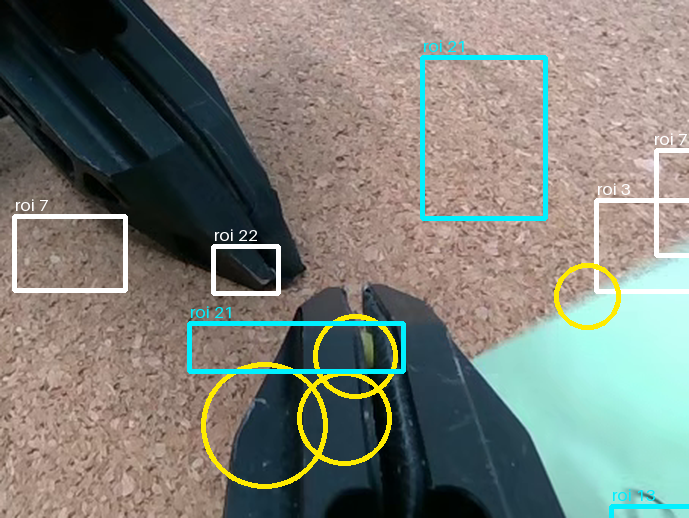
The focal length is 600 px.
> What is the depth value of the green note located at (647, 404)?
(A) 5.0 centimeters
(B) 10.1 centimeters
B
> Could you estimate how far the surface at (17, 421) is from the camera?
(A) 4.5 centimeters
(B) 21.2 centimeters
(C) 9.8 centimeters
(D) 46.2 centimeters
C
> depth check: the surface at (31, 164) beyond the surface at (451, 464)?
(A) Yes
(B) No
A
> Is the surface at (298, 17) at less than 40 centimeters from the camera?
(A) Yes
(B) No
A
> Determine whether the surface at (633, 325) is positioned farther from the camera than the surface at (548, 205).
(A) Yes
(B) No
B
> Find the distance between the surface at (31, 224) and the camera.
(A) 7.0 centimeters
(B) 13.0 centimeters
B
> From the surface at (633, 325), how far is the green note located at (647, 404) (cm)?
1.6 centimeters.
